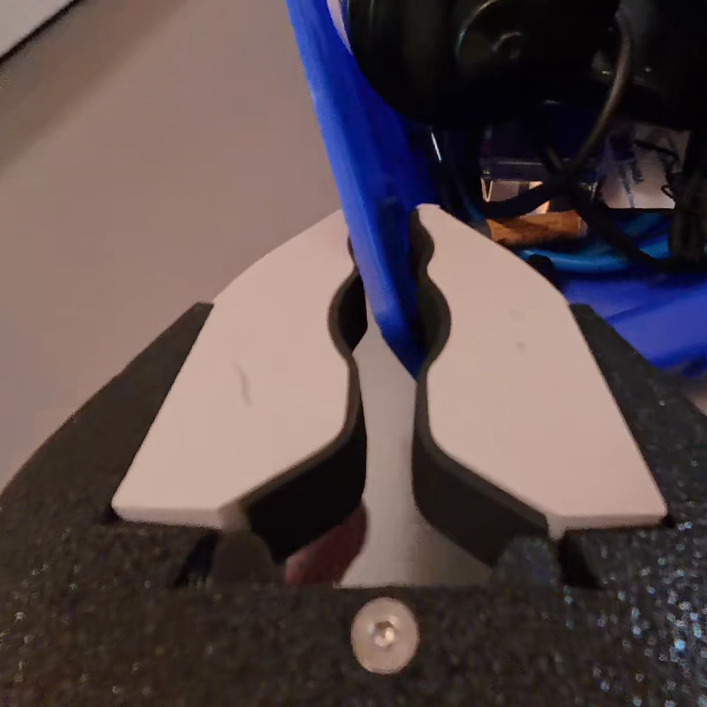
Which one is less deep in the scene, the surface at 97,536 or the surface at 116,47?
The surface at 97,536.

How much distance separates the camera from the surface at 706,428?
73 mm.

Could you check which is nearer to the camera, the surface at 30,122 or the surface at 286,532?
The surface at 286,532.

